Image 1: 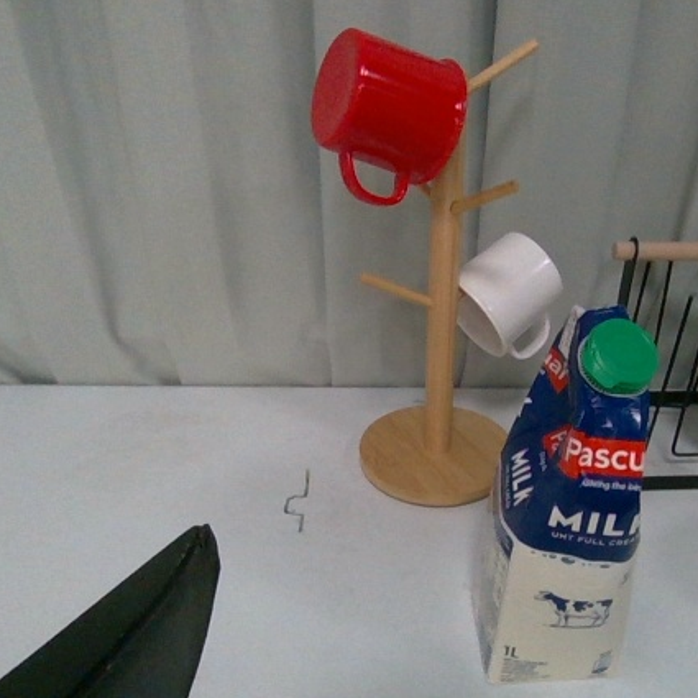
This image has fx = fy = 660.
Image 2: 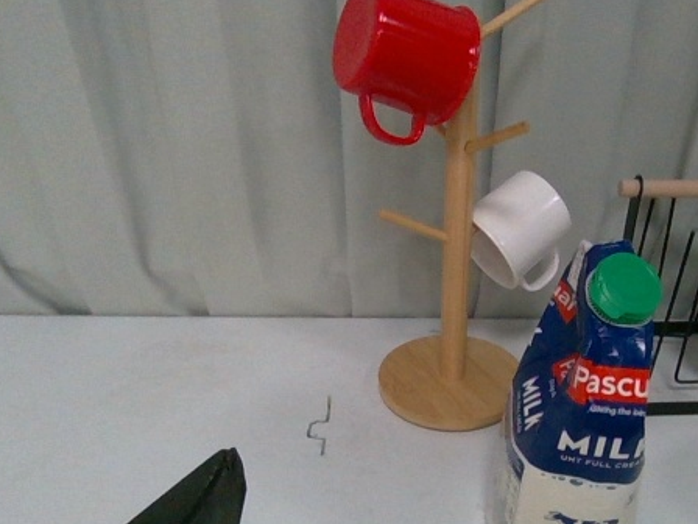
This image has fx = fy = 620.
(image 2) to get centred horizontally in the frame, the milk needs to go left.
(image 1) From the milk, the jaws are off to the left as seen in the photo.
